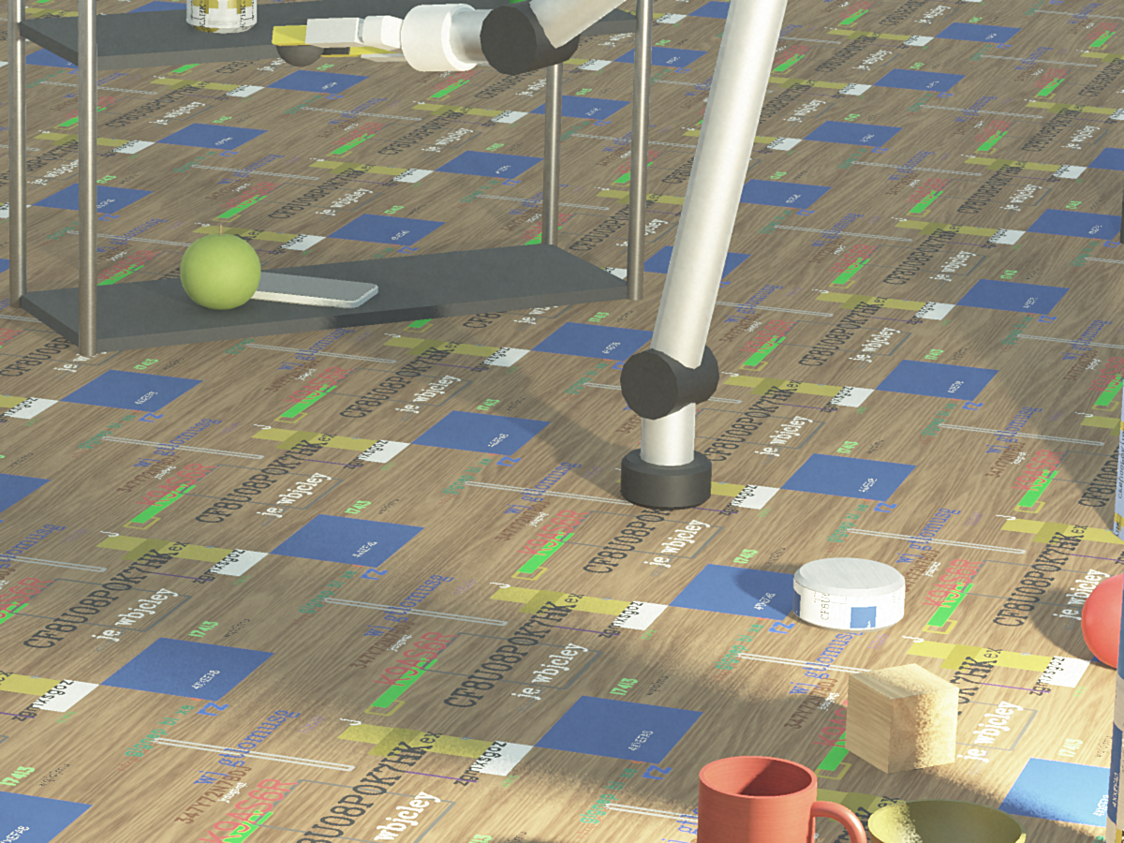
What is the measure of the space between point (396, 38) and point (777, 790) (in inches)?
40.56

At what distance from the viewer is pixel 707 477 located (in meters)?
3.564

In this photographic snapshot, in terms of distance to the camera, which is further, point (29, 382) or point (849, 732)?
point (29, 382)

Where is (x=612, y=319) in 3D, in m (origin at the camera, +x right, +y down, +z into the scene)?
(0.048, -0.098, 4.135)

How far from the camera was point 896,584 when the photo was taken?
327.8 centimetres

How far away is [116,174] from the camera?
4.660 metres

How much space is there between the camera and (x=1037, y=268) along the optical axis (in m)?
4.379

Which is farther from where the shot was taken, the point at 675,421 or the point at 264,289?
the point at 264,289

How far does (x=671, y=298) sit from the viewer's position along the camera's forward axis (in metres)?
3.513

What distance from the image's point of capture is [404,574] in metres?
3.372

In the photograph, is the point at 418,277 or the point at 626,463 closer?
the point at 626,463

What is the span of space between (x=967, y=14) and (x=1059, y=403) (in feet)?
6.137

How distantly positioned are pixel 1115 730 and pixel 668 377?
85.6 centimetres

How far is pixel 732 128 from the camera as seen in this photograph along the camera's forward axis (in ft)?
11.310

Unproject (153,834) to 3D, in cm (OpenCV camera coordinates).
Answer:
(-27.0, 27.2, 283.7)

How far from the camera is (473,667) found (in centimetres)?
317.0

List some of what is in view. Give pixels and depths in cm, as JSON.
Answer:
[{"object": "can", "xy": [849, 595], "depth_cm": 325.7}]

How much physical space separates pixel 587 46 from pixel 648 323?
1343 millimetres
